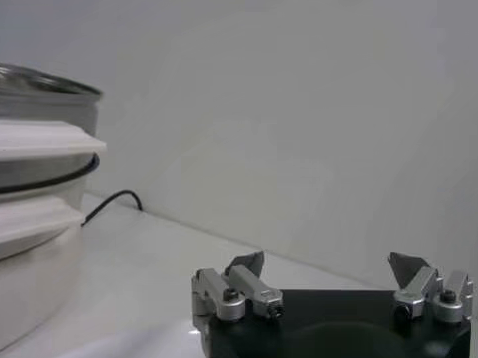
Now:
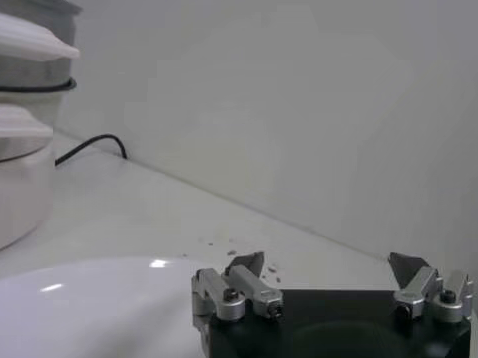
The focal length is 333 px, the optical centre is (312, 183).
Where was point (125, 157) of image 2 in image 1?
[141, 209]
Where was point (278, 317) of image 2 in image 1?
on the gripper
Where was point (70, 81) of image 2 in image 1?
[94, 158]
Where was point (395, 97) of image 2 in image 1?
[397, 135]
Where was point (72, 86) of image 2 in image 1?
[96, 164]
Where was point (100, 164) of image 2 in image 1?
[120, 219]
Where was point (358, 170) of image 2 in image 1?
[367, 207]
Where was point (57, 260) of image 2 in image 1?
[89, 329]
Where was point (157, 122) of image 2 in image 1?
[171, 173]
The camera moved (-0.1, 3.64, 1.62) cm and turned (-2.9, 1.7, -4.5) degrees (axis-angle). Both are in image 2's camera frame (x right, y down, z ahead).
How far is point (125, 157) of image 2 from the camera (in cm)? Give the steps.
Same point in image 1: (141, 209)
Lens distortion: small
Without the rotation = (141, 209) rotated by (2.9, -1.7, 4.5) degrees = (128, 178)
Parallax in y = 178 - 157 = 21 px
Pixels from centre = 178 - 183 = -5 px
Depth = (focal length * move down - pixels from centre * move ahead) / parallax = (333 * 3.64 - (-5) * 1.62) / 21 = (1212.12 - (-8.1)) / 21 = 1220.22 / 21 = 58.1 cm
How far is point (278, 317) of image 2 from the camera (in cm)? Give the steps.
Same point in image 1: it moves with the camera, so can't triangulate
Depth by eye ~ 14.2 cm
